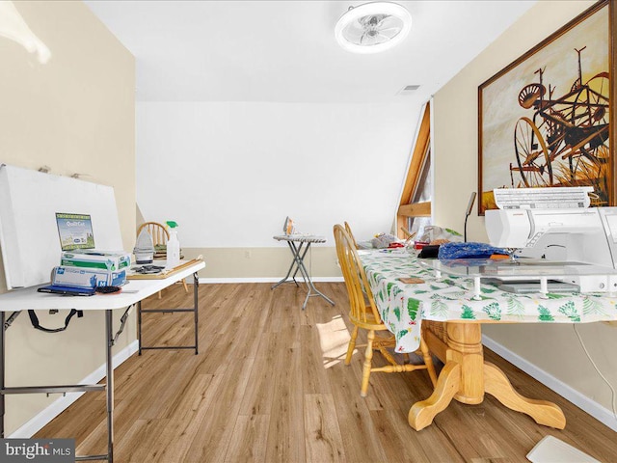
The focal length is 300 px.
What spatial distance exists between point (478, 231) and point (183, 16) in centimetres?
278

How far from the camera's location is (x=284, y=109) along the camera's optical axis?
3795 mm

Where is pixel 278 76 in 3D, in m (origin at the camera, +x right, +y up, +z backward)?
(-0.30, 1.54, -3.01)

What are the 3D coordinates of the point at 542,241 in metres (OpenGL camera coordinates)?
(1.05, -0.05, -1.35)

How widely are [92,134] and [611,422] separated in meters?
3.24

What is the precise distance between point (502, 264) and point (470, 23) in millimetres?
1910

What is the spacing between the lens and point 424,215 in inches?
155

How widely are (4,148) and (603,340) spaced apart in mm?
2939

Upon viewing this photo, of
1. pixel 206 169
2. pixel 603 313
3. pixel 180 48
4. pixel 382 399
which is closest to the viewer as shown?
pixel 603 313

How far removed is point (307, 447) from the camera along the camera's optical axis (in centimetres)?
132

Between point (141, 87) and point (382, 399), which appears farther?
point (141, 87)

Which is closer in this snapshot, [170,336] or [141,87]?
[170,336]

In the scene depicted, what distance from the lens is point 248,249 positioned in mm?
4832

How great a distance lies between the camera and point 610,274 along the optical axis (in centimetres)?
109

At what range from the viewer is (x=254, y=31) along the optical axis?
226 centimetres

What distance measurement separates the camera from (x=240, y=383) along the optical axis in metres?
1.85

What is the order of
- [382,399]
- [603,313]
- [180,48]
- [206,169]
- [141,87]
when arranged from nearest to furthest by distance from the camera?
1. [603,313]
2. [382,399]
3. [180,48]
4. [141,87]
5. [206,169]

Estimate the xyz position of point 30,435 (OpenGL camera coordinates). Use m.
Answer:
(-1.29, -0.94, -1.39)

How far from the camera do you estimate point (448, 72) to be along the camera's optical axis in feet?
9.58

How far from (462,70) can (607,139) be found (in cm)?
170

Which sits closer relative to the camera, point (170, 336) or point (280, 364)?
point (280, 364)

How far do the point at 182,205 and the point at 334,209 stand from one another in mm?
2271

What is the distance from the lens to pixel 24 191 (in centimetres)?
133
